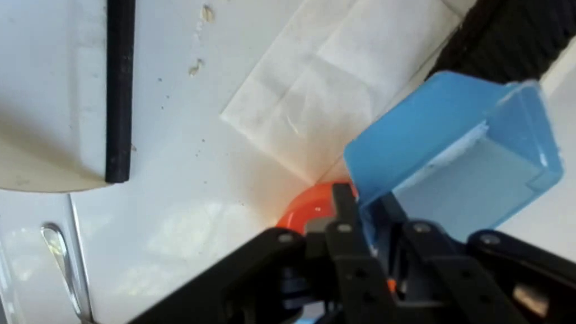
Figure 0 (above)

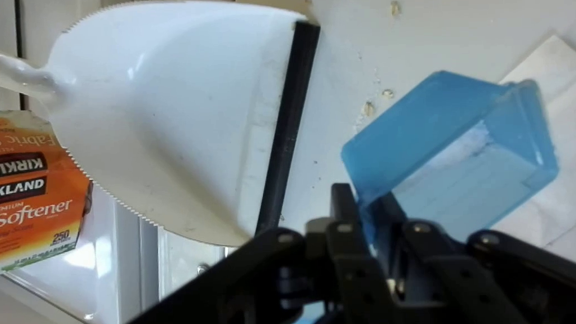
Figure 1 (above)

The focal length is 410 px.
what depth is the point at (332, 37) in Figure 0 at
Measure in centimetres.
Approximately 30.0 cm.
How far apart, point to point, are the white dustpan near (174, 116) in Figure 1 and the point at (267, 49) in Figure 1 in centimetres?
They're about 12.0 cm apart.
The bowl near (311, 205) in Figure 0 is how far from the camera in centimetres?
The camera is 31.8 cm from the bowl near (311, 205) in Figure 0.
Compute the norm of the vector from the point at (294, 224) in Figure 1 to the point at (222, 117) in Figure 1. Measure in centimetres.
Best guess: 11.3 cm.
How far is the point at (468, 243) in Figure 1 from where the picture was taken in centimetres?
Around 12.3 cm.
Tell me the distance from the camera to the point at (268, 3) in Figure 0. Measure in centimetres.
29.3 cm from the camera.
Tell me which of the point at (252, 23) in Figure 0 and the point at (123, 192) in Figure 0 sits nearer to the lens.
The point at (252, 23) in Figure 0 is the nearer one.
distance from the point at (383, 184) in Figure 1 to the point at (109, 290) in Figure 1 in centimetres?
The distance is about 46.8 cm.
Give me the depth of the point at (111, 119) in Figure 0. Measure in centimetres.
Looks like 32.3 cm.
